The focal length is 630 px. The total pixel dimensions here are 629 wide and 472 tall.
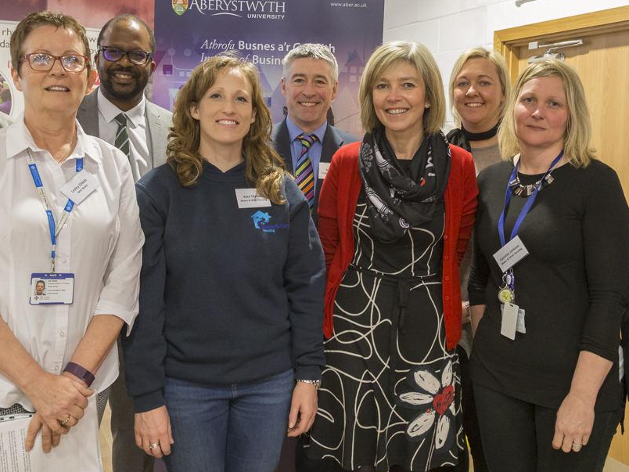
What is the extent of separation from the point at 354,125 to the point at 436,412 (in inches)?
69.5

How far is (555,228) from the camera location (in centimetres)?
171

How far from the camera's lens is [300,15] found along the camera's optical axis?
305 cm

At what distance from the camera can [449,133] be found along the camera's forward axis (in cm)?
251

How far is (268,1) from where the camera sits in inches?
120

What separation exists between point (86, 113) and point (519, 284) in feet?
5.42

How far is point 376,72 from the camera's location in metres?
1.90

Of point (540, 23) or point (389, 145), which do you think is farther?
point (540, 23)

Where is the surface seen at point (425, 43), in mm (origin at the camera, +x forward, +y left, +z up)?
(4393, -782, 1349)

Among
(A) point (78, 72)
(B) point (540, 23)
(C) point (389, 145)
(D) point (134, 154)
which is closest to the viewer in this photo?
(A) point (78, 72)

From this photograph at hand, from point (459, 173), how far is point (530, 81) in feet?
1.08

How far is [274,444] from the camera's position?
68.2 inches

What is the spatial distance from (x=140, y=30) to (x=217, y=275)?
3.81 feet

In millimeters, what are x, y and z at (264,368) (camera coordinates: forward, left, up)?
(1700, 135, -359)

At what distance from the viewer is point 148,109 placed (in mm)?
2435

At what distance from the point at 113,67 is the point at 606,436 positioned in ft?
6.67

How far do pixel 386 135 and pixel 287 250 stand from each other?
505 mm

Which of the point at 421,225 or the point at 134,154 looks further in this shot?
the point at 134,154

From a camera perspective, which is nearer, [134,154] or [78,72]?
[78,72]

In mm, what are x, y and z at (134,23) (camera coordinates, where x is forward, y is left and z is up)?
(2328, 666, 784)

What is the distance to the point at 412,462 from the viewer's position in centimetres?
179

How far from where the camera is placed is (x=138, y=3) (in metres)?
8.43

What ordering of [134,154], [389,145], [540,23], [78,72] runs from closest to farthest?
[78,72], [389,145], [134,154], [540,23]
